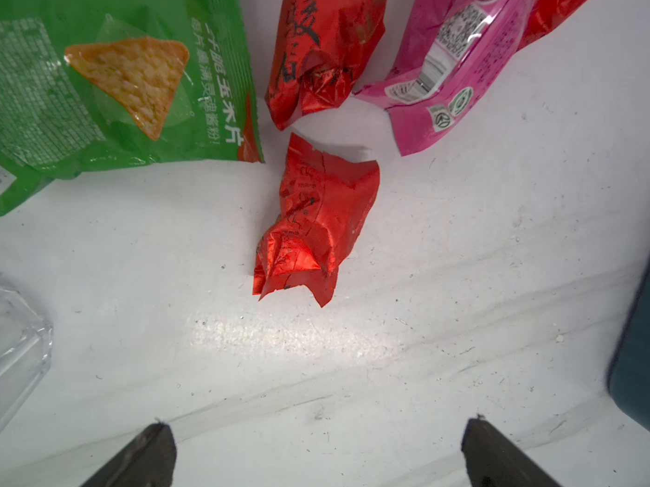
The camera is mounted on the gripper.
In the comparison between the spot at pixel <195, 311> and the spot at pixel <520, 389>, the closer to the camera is the spot at pixel <195, 311>.
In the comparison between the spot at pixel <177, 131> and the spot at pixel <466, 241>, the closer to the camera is the spot at pixel <177, 131>.
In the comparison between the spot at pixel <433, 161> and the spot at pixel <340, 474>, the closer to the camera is the spot at pixel <433, 161>.
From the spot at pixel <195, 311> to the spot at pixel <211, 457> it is 106 mm.
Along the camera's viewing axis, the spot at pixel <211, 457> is 211 mm out.
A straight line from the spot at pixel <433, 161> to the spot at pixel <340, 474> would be 234 mm long.
